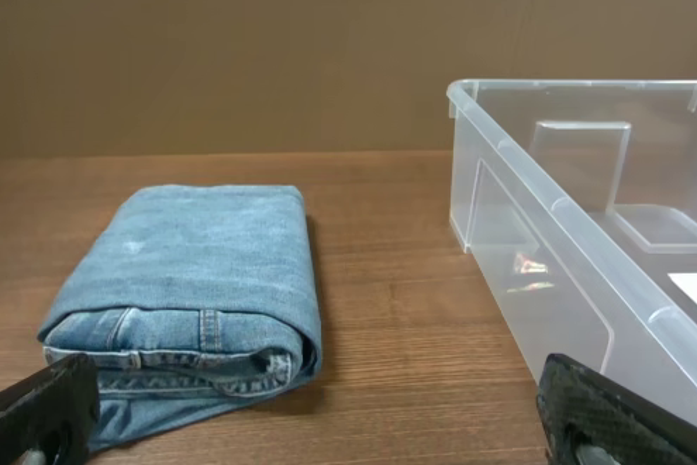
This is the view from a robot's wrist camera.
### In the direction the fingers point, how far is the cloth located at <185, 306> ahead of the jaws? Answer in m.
About 0.157 meters

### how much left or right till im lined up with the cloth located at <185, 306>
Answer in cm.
Left 8.4 centimeters

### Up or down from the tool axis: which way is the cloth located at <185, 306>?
Down

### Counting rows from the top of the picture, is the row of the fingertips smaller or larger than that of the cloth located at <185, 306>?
Larger

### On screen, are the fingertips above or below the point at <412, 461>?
Above

